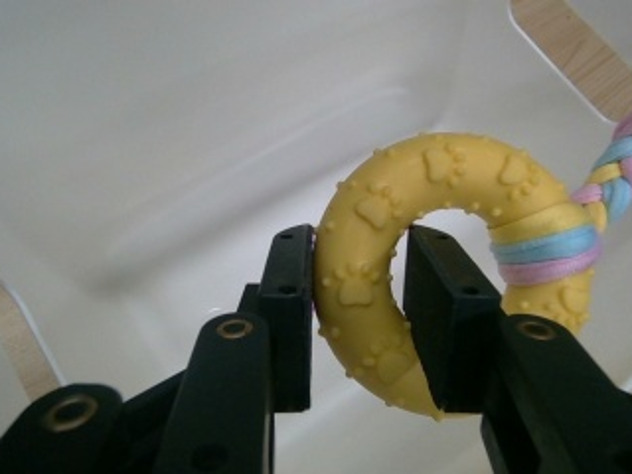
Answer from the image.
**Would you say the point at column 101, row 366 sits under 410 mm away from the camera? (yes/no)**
Yes

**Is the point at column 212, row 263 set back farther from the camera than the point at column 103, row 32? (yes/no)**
Yes

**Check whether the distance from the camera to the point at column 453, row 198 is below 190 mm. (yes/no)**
Yes

